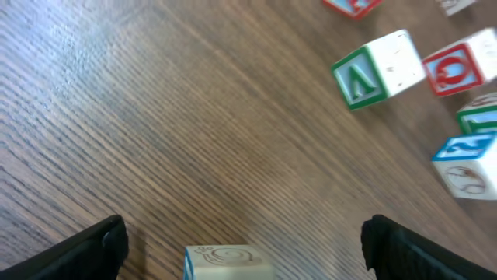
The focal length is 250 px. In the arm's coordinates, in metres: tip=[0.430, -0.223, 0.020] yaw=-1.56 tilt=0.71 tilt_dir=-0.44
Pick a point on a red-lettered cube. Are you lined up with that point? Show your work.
Red-lettered cube: pixel (458, 66)
Going straight down, the gripper lands at: (227, 220)
Gap right in the image: about 0.145 m
Gap up in the image: about 0.092 m
Image right, in the arm's axes = (cos(yaw), sin(yaw)) = (cos(-1.56), sin(-1.56)) = (0.011, -1.000)
Image up, in the arm's axes = (-sin(yaw), cos(yaw)) = (1.000, 0.011)
Move = gap right * image right + gap up * image up = 0.145 * (0.011, -1.000) + 0.092 * (1.000, 0.011) = (0.094, -0.144) m
Target = tip + move = (0.430, -0.223) + (0.094, -0.144) = (0.524, -0.367) m
Length of the move = sqrt(0.094^2 + (-0.144)^2) = 0.172 m
Lined up (within 0.02 m)? 0.172 >= 0.02, so no
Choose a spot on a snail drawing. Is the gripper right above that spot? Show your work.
Snail drawing: pixel (229, 263)
Going straight down, the gripper lands at: (227, 220)
Gap right in the image: about -0.006 m
Gap up in the image: about -0.012 m
Image right, in the arm's axes = (cos(yaw), sin(yaw)) = (cos(-1.56), sin(-1.56)) = (0.011, -1.000)
Image up, in the arm's axes = (-sin(yaw), cos(yaw)) = (1.000, 0.011)
Move = gap right * image right + gap up * image up = -0.006 * (0.011, -1.000) + (-0.012) * (1.000, 0.011) = (-0.012, 0.006) m
Target = tip + move = (0.430, -0.223) + (-0.012, 0.006) = (0.418, -0.217) m
Length of the move = sqrt((-0.012)^2 + 0.006^2) = 0.013 m
Lined up (within 0.02 m)? 0.013 < 0.02, so yes
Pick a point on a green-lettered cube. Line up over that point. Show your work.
Green-lettered cube: pixel (379, 69)
Going straight down, the gripper lands at: (227, 220)
Gap right in the image: about 0.068 m
Gap up in the image: about 0.073 m
Image right, in the arm's axes = (cos(yaw), sin(yaw)) = (cos(-1.56), sin(-1.56)) = (0.011, -1.000)
Image up, in the arm's axes = (-sin(yaw), cos(yaw)) = (1.000, 0.011)
Move = gap right * image right + gap up * image up = 0.068 * (0.011, -1.000) + 0.073 * (1.000, 0.011) = (0.074, -0.067) m
Target = tip + move = (0.430, -0.223) + (0.074, -0.067) = (0.504, -0.290) m
Length of the move = sqrt(0.074^2 + (-0.067)^2) = 0.100 m
Lined up before the move (within 0.02 m)? 0.100 >= 0.02, so no
